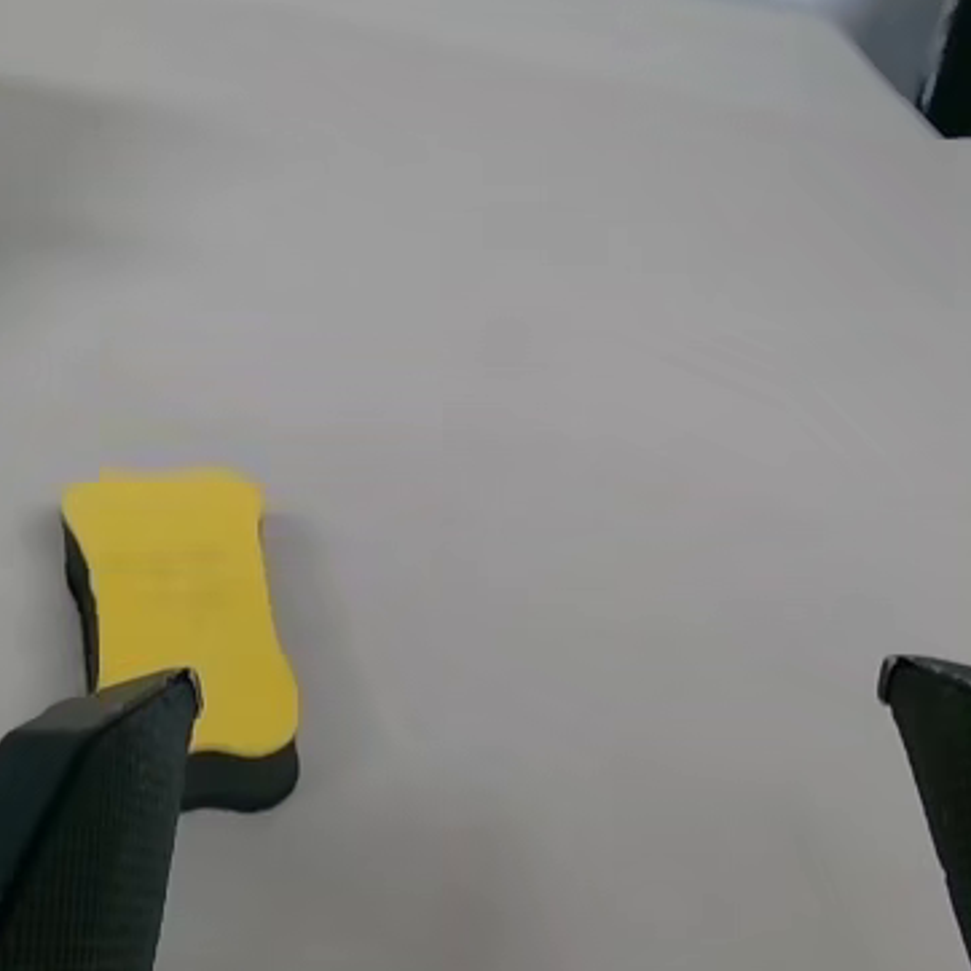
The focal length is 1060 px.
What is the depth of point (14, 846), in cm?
6.5
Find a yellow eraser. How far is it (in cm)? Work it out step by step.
Location: (164, 545)
Endpoints: (89, 658), (273, 624)
Size in the image = sqrt((273 - 89)**2 + (658 - 624)**2) = 187 px
Real size ~ 3.0 cm
Distance from the camera = focal length * real size / size in the image = 1060 * 3.0 / 187 = 17.0 cm
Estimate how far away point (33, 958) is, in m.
0.064
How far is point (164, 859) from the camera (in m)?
0.093
